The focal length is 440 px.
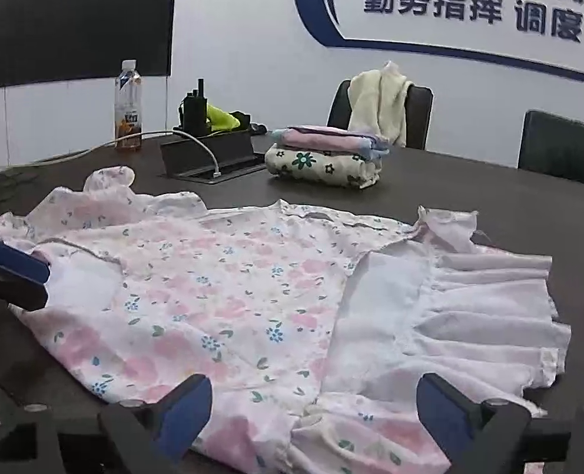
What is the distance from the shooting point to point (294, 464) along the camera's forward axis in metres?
0.149

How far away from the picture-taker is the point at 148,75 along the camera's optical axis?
8.471 ft

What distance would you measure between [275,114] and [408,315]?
2.947 meters

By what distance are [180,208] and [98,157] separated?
52.7 cm

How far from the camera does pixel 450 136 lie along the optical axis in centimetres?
256.7

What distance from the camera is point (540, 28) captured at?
2111 mm

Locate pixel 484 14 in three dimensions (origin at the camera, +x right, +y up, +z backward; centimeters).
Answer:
(114.5, 139.2, -224.9)

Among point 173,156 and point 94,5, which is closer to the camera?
point 173,156

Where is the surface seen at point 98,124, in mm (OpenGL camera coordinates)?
(-1127, 667, -2323)

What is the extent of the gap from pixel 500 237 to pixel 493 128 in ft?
7.475

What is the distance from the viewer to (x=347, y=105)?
2.072m

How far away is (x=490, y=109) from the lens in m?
2.406

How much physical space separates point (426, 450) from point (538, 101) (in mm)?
2689

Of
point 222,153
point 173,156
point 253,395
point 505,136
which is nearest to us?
point 253,395

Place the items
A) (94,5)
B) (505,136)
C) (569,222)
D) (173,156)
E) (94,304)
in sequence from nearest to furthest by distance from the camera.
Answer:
(94,304) → (569,222) → (173,156) → (94,5) → (505,136)

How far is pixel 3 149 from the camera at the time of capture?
1.798 meters

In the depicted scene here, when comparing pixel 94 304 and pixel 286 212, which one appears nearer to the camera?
pixel 94 304

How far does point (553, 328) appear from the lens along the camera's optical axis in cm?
24.2

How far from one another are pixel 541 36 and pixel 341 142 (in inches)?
90.91

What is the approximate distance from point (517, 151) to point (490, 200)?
2075mm

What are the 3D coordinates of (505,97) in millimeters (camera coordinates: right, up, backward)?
(1277, 875, -2342)

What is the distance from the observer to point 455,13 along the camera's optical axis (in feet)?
7.672

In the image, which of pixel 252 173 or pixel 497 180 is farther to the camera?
pixel 497 180
